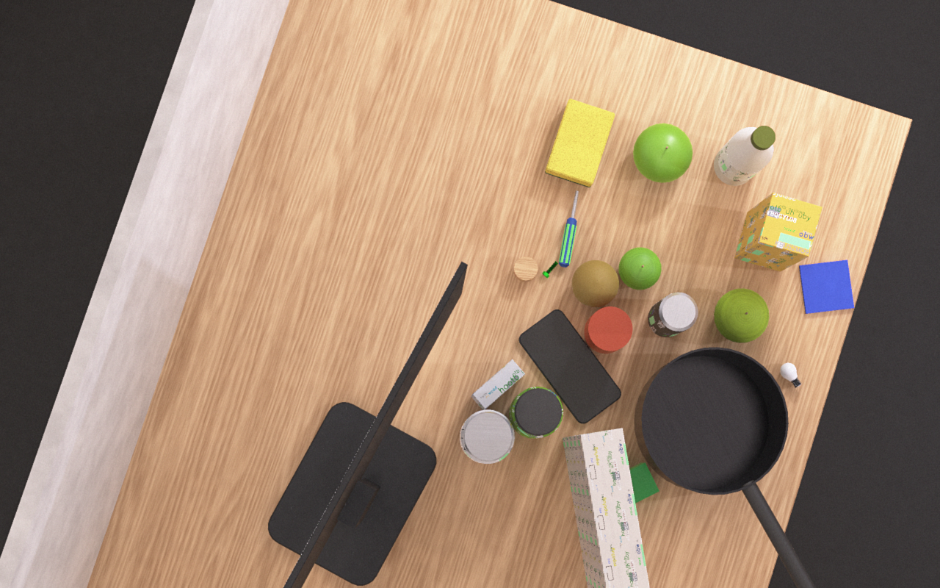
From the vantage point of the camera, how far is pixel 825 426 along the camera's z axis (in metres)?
3.42

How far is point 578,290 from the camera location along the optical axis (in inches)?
99.74

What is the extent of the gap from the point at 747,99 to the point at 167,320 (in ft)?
2.90

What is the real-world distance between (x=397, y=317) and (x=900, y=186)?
1308 millimetres

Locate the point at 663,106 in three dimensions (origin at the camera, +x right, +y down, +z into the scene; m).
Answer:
(0.279, -0.270, 2.612)

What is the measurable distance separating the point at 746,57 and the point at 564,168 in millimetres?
1040

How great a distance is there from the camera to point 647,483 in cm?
251.9

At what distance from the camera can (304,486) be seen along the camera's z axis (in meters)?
2.54

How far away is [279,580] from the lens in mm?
2539

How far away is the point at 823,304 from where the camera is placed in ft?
8.48

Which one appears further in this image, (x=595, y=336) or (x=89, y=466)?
(x=595, y=336)

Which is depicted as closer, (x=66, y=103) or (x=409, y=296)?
(x=409, y=296)

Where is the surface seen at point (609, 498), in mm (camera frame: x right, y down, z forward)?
(174, 255, 2260)

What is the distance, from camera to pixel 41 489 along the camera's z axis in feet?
6.62

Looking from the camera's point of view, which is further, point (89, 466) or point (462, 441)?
point (462, 441)

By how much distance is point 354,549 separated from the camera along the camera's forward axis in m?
2.54

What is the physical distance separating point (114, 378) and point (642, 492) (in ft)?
2.47
